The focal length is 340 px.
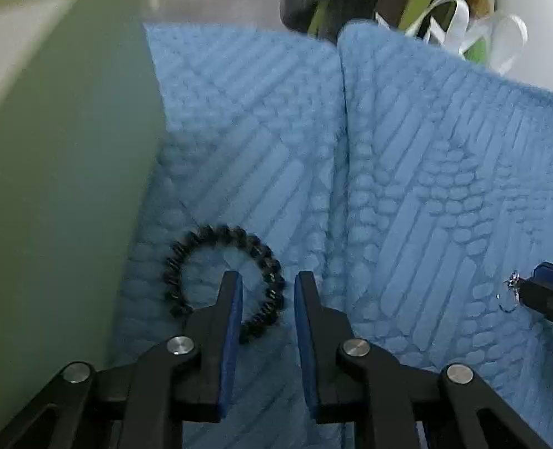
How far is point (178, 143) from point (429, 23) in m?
0.607

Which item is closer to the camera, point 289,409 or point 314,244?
point 289,409

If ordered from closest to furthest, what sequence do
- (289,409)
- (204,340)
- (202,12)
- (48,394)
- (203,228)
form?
1. (48,394)
2. (204,340)
3. (289,409)
4. (203,228)
5. (202,12)

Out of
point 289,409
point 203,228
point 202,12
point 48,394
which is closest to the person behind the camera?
point 48,394

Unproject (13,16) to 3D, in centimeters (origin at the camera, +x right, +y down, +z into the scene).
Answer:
(-11.6, -8.8, 9.5)

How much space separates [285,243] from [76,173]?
0.099 metres

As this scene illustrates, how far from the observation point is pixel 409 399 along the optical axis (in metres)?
0.061

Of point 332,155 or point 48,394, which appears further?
point 332,155

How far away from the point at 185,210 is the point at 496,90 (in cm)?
28.9

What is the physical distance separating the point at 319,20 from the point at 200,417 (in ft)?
2.713

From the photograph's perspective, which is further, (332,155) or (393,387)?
(332,155)

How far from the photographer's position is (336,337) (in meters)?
0.086

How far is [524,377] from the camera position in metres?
0.148

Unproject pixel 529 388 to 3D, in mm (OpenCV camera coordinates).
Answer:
(150, 102, 145)

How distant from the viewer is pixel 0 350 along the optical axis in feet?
0.164

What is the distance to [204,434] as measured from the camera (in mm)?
121

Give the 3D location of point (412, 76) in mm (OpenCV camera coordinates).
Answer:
(105, -110, 227)

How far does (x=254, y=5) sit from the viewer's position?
2.990ft

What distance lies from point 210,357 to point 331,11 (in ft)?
2.609

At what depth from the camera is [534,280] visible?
15.6 centimetres

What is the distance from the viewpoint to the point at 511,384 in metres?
0.145

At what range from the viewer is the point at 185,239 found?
154 mm

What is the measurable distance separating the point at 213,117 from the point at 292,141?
4.7 centimetres
